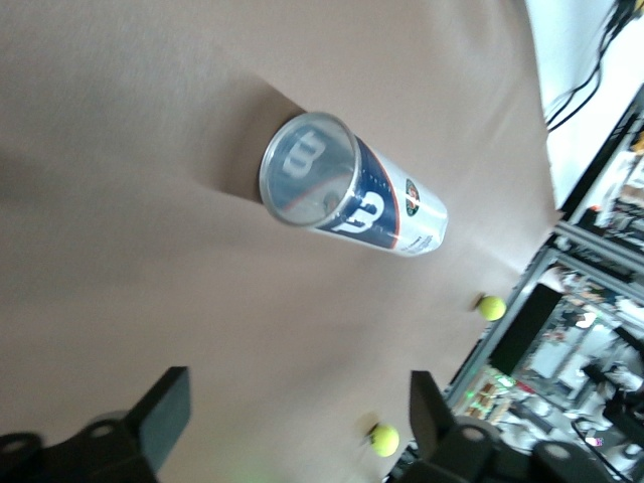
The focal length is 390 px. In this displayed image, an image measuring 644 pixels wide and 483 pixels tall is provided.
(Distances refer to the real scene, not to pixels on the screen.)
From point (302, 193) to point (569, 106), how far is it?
0.73m

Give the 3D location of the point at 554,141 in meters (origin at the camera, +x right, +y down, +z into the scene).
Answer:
(0.489, -0.223, 0.824)

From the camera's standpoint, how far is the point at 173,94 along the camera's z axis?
208 mm

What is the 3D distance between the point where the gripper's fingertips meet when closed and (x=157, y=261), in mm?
144

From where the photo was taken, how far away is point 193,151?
23.4cm

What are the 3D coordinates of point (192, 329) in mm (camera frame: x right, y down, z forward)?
(-105, 67, 309)

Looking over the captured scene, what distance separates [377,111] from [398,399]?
827 mm

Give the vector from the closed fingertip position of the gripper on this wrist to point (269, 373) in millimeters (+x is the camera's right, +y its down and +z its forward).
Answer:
(-52, 80, 269)

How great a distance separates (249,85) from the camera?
9.36 inches

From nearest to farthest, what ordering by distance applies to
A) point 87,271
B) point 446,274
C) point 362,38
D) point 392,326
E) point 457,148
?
point 87,271, point 362,38, point 457,148, point 392,326, point 446,274

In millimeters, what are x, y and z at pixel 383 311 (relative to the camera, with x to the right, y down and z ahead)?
(89, 100, 593)

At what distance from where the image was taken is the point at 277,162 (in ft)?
0.89

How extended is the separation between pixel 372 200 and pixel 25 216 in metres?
0.20

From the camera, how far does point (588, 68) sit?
0.73 m

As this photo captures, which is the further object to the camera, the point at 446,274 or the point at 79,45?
the point at 446,274

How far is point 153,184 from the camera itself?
226mm

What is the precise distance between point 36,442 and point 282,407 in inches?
16.92

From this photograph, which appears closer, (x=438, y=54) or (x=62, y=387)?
(x=62, y=387)

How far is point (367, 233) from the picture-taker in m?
0.30

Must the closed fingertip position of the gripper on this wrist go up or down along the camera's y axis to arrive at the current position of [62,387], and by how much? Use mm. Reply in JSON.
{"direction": "down", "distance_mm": 29}

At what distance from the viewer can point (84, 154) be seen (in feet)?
0.63

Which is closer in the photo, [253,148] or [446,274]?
[253,148]

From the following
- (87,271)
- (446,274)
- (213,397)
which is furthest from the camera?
(446,274)

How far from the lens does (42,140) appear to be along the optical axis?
0.18 metres

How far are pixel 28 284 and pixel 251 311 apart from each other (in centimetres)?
17.8

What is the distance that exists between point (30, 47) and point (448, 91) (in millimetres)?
361

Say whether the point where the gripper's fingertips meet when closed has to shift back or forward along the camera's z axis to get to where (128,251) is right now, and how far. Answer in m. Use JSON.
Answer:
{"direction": "forward", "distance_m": 0.071}
